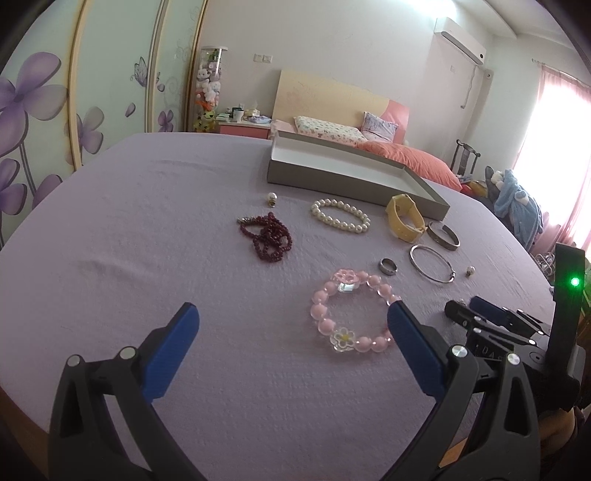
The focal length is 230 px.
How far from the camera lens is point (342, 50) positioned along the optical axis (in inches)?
64.81

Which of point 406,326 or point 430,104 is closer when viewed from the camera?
point 406,326

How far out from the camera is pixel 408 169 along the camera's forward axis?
48.5 cm

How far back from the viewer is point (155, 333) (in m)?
0.07

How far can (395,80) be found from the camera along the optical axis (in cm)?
186.8

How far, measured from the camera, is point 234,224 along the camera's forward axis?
0.746 feet

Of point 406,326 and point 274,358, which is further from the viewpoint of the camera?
point 274,358

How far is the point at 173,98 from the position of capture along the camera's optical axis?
1435mm

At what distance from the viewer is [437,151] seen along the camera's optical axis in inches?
97.24

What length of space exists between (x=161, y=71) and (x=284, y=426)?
1.87 meters

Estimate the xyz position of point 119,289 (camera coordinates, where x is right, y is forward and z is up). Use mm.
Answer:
(-137, 135, -38)

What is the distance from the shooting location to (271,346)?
13.8 cm

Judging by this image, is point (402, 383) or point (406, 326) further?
point (402, 383)

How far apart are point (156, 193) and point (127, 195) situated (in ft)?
0.14

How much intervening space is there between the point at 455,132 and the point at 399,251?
3.29m

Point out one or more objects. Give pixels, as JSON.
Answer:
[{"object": "pink bead bracelet", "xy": [351, 307]}]

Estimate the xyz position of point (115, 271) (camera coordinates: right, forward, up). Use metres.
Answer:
(-0.150, 0.145, -0.025)

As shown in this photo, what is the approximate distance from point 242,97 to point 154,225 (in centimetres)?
222.6
